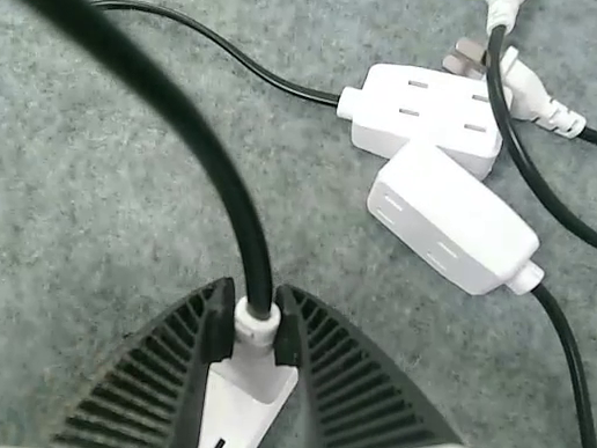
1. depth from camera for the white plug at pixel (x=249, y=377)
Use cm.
about 13.4 centimeters
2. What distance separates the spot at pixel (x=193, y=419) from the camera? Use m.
about 0.094 meters
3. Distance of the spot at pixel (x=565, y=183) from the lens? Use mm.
about 189 millimeters
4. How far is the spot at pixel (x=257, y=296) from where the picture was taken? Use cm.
about 11.7 centimeters
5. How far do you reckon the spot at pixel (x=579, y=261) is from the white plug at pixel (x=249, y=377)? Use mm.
about 120 millimeters
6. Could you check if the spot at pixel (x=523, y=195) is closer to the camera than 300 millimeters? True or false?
true
